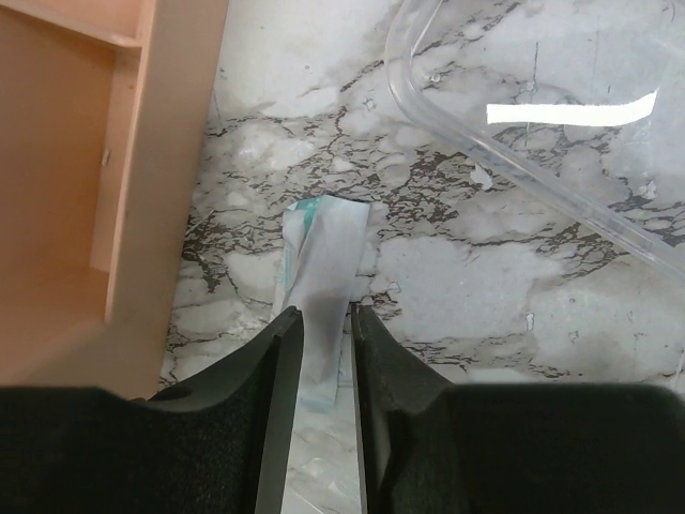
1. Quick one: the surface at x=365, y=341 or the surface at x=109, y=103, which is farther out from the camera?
surface at x=109, y=103
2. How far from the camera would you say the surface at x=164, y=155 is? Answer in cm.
13.0
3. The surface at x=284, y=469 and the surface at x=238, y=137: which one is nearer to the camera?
surface at x=284, y=469
